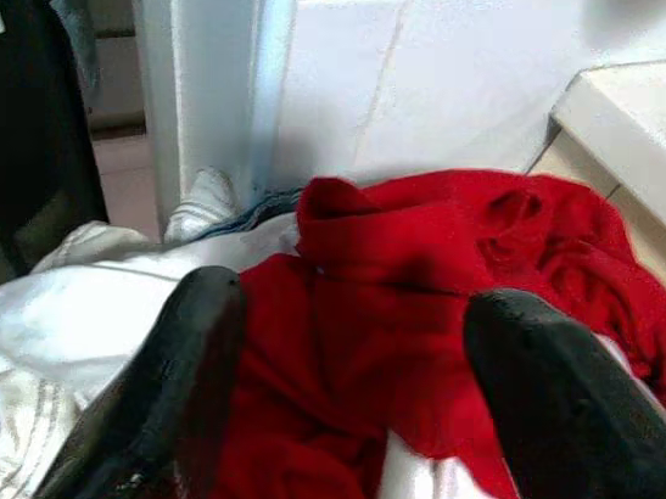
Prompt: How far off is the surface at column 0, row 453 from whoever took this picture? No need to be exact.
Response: ~19 centimeters

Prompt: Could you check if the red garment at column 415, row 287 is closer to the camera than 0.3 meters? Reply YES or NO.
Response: YES

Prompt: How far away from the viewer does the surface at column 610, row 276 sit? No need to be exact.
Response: ~23 centimeters

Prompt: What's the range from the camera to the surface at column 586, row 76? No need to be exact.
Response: ~32 centimeters

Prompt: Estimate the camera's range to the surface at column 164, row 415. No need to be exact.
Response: ~6 centimeters

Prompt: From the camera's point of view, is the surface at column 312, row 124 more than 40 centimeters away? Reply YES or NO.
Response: NO

